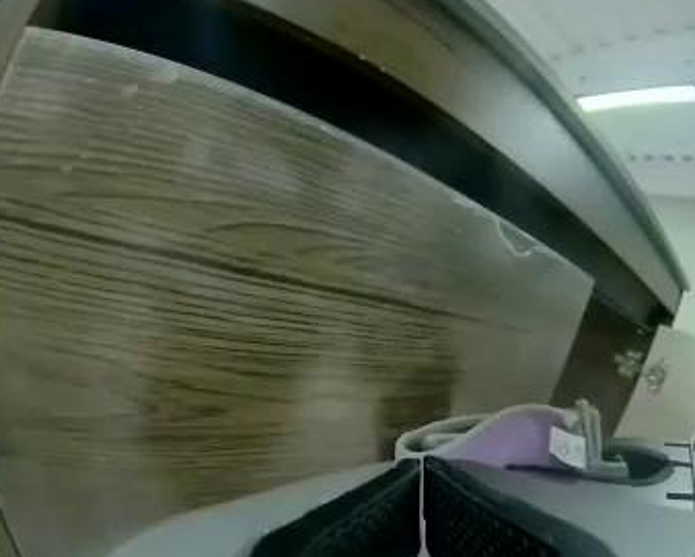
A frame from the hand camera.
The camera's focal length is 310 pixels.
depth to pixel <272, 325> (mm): 119
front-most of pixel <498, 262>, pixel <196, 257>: pixel <196, 257>
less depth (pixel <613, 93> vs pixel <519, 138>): pixel <519, 138>
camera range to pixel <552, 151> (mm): 158
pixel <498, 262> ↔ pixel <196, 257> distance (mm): 145
